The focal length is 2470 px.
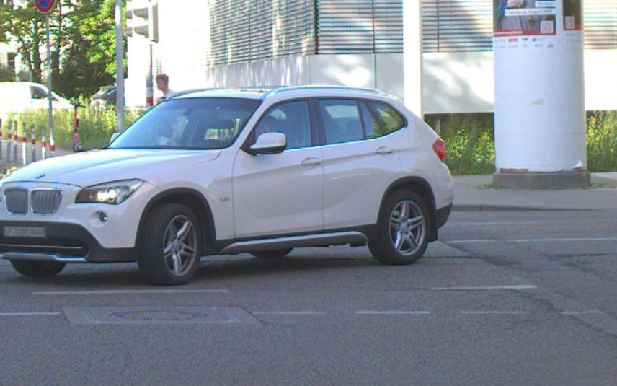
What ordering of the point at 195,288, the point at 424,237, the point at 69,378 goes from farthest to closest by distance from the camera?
1. the point at 424,237
2. the point at 195,288
3. the point at 69,378

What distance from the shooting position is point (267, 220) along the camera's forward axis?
64.9 ft

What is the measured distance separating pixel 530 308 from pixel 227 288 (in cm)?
266

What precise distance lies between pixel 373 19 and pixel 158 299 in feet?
97.1

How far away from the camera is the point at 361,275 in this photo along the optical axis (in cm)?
2027

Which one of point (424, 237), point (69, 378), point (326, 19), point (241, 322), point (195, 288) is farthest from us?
point (326, 19)

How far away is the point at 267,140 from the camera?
1988 centimetres

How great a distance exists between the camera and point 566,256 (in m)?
22.4

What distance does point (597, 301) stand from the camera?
18.0m

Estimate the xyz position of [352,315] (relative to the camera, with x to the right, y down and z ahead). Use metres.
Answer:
(0.30, 0.83, 16.88)

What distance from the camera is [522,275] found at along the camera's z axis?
19.9 metres

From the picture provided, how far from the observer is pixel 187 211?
63.1 ft

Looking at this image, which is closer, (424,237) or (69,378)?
(69,378)

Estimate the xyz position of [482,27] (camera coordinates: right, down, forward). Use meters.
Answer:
(3.34, -3.16, 47.42)

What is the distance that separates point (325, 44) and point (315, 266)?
2779 cm

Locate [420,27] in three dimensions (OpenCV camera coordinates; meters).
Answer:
(2.14, -3.15, 47.25)

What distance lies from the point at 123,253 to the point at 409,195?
2.97 meters

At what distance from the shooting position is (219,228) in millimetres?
19484

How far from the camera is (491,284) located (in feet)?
63.2

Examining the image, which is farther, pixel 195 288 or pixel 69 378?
pixel 195 288

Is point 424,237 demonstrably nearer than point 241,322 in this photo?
No

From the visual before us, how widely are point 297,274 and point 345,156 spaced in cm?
104

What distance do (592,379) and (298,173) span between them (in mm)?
6724
